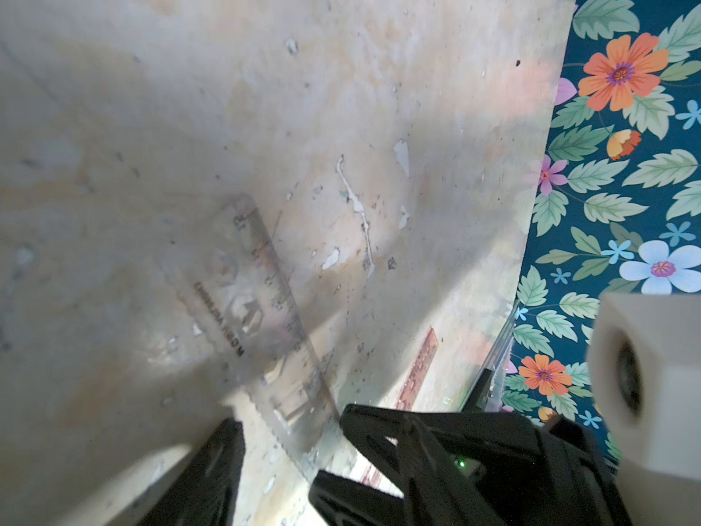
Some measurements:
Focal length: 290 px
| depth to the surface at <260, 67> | 3 in |
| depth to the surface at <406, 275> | 7 in |
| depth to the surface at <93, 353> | 2 in |
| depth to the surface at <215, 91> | 3 in |
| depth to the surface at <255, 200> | 3 in |
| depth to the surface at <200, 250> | 3 in |
